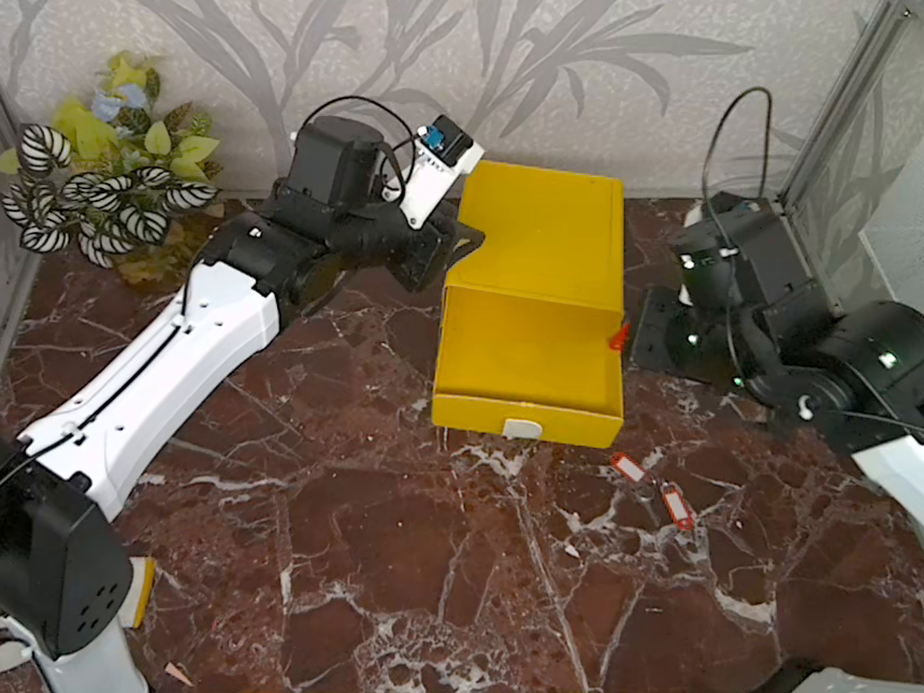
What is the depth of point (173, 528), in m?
0.899
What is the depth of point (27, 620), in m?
0.467
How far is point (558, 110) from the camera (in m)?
1.163
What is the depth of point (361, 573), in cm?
87.1
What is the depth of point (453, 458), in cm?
95.4
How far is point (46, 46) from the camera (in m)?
1.064
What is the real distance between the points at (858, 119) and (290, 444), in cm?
90.3
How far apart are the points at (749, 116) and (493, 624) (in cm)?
81.0
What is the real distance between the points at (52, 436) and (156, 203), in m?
0.507
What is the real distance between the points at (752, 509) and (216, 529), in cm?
61.7
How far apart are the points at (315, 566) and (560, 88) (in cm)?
71.9
